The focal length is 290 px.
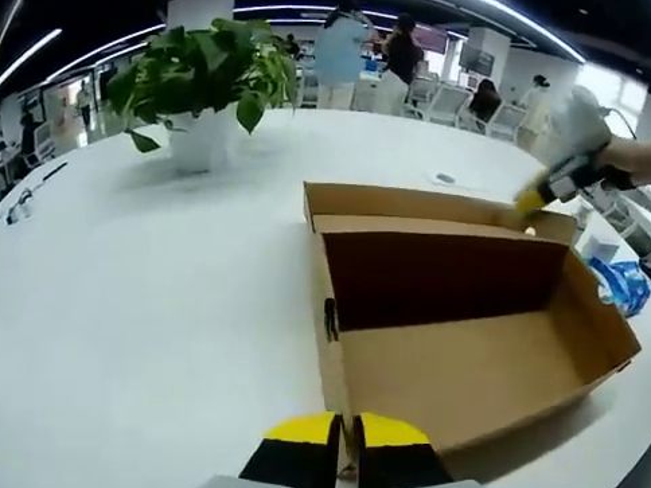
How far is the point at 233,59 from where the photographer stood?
36.5 cm

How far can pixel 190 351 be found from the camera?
0.216m

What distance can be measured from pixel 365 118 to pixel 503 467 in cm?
97.1

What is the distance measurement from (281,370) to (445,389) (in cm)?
13.6

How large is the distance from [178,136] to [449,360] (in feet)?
1.727

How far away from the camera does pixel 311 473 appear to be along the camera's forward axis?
5.7 cm

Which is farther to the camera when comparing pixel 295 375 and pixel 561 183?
pixel 561 183

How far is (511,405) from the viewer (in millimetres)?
176

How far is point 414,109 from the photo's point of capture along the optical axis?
7.730ft

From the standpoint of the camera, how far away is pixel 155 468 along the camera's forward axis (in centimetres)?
13.1

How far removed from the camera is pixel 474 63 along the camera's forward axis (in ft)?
8.747

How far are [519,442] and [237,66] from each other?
0.598 meters

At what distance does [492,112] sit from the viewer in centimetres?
235.6

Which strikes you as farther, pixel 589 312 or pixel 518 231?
pixel 518 231

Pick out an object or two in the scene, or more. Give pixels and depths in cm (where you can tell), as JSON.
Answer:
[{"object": "cardboard shoe box", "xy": [443, 277], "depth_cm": 23.5}, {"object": "potted green plant", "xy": [193, 74], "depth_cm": 33.3}, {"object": "round white table", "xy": [106, 323], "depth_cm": 22.7}, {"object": "blue soft packet", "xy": [618, 285]}]

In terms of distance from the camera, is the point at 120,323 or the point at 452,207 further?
the point at 452,207

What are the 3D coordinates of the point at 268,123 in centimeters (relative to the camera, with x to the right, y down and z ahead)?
(-17.3, -36.4, 78.4)

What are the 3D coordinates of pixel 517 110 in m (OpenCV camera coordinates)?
(1.966, -1.514, 2.274)
